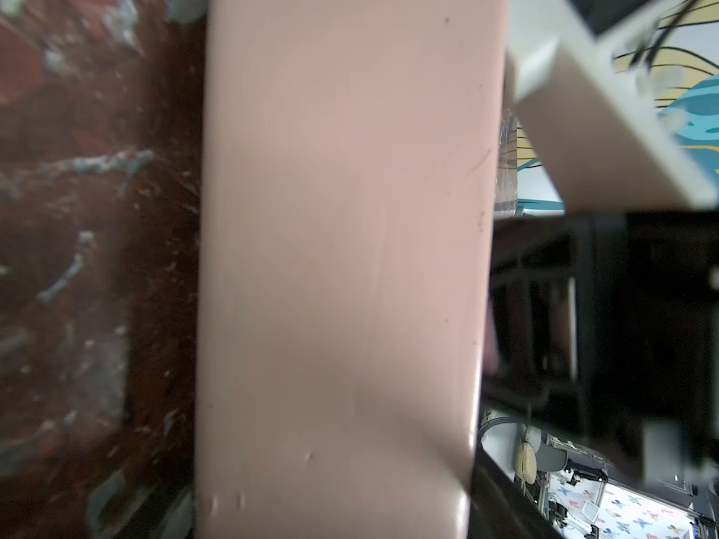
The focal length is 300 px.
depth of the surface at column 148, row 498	0.06m
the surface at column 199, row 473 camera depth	0.07m
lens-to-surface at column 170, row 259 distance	0.08m
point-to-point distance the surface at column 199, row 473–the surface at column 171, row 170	0.07m
